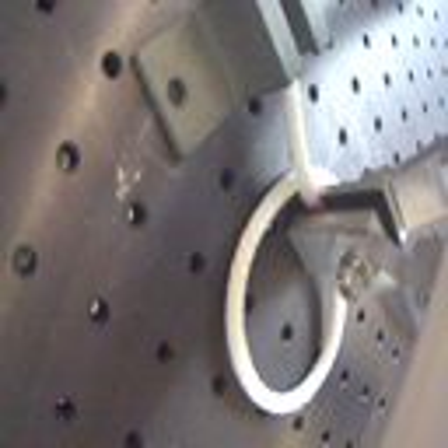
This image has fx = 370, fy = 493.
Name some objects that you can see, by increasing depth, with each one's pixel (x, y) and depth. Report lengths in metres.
metal screw: [26, 257], 0.099 m
grey metal bracket: [225, 54], 0.117 m
white cable loop: [267, 211], 0.129 m

